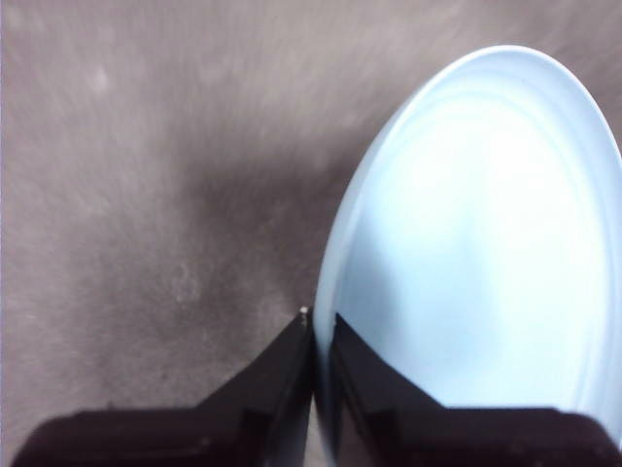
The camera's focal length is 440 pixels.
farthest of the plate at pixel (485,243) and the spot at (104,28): the spot at (104,28)
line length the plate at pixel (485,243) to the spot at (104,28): 0.29 m
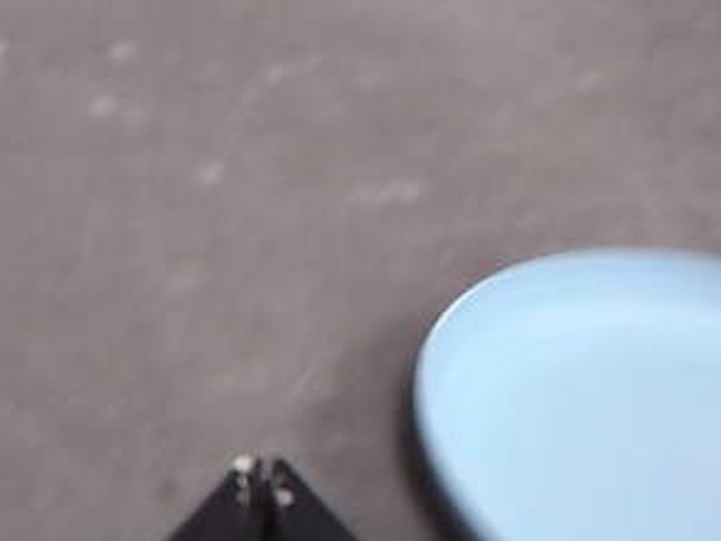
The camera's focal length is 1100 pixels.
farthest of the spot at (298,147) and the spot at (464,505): the spot at (298,147)
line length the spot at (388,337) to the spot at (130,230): 0.11 m
